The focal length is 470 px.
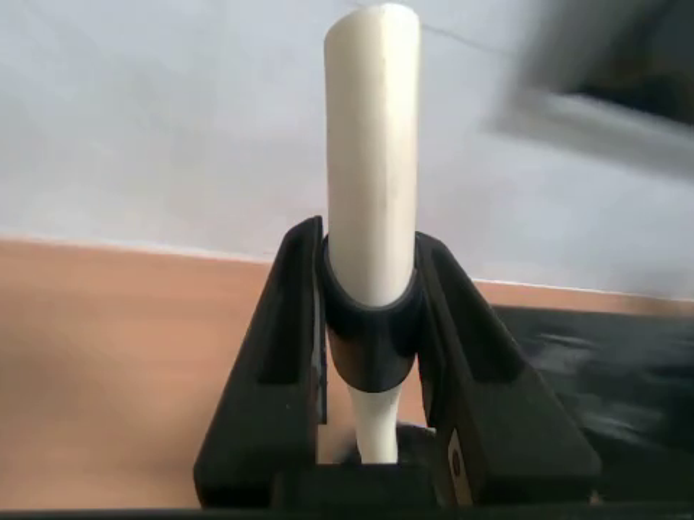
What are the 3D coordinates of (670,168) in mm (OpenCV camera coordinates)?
(502, -143, 740)

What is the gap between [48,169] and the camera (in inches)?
24.56

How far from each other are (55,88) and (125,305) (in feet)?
0.915

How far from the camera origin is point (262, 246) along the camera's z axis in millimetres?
795

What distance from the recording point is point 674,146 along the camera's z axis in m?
0.768

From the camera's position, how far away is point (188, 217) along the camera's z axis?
2.390 ft

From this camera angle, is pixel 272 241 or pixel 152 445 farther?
pixel 272 241

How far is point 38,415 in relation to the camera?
454 millimetres

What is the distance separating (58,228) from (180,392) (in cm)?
34.5

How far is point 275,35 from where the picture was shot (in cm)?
58.6

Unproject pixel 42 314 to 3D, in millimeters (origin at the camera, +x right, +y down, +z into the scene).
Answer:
(-363, 65, 546)

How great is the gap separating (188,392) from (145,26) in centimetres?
42.9

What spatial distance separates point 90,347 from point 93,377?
45mm

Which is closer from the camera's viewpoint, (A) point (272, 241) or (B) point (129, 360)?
(B) point (129, 360)

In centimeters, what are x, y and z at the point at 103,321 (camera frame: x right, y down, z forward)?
(-29.9, 7.5, 56.6)

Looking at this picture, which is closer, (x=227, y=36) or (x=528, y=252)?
(x=227, y=36)

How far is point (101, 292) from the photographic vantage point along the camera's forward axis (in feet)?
1.970

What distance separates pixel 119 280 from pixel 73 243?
0.100 metres

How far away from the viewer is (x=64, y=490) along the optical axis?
16.18 inches

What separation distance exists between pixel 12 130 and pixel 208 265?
305mm

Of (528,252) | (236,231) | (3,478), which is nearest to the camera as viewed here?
(3,478)

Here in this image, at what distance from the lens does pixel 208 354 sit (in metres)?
0.582

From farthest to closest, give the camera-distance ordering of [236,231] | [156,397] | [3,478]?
[236,231] → [156,397] → [3,478]
